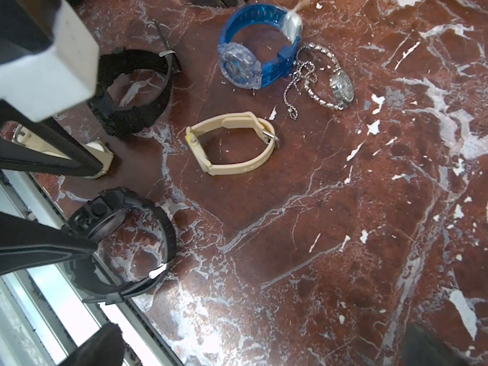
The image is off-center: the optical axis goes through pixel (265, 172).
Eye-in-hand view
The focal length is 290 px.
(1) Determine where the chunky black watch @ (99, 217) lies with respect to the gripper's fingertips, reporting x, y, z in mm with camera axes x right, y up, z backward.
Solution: (-108, 24, -95)
